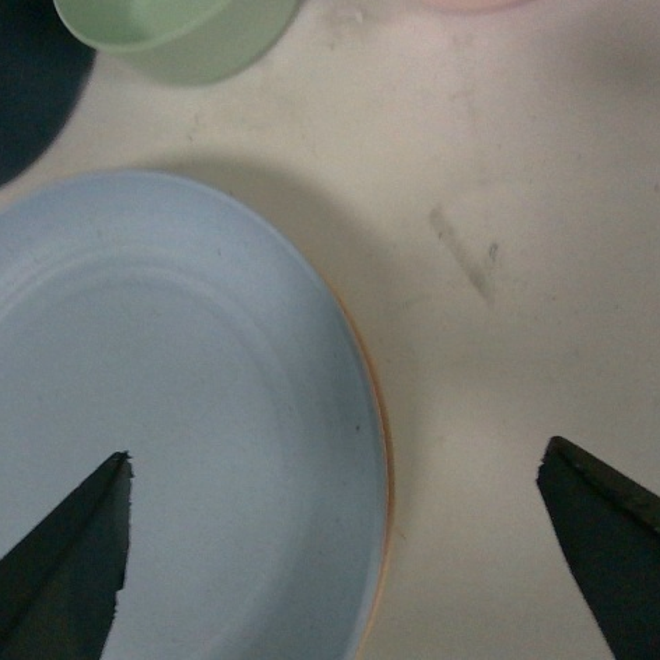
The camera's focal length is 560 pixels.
In this image, how far are the gripper's fingertips from the green bowl at pixel x=189, y=37? In m, please. The fingertips are 0.186 metres from the green bowl at pixel x=189, y=37.
In this image, how far are the gripper's fingertips from the light blue plate at pixel x=130, y=313? In m, please. The fingertips are 0.153 metres from the light blue plate at pixel x=130, y=313.
